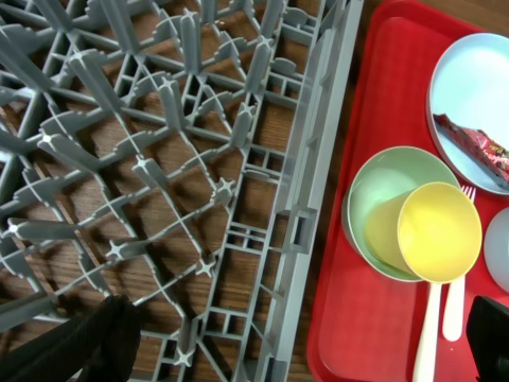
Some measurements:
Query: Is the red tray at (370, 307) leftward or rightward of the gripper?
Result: right
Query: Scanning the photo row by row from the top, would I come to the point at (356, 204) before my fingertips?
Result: yes
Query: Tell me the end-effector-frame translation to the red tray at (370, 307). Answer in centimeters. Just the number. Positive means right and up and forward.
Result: (6.5, -17.4, 17.9)
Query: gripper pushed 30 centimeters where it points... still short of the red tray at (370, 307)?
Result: no
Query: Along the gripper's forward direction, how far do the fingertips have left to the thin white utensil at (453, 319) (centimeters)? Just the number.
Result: 18.4
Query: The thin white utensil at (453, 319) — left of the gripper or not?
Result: no
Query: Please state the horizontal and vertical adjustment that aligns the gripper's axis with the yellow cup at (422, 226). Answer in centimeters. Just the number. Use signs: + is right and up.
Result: (11.1, -9.8)
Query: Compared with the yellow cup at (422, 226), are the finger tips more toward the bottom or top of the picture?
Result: bottom
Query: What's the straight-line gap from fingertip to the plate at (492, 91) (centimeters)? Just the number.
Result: 41.0
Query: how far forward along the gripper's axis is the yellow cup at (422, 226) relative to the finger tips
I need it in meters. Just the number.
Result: 0.204
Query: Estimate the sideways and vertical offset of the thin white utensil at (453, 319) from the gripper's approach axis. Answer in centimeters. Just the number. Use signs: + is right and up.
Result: (15.2, -19.6)
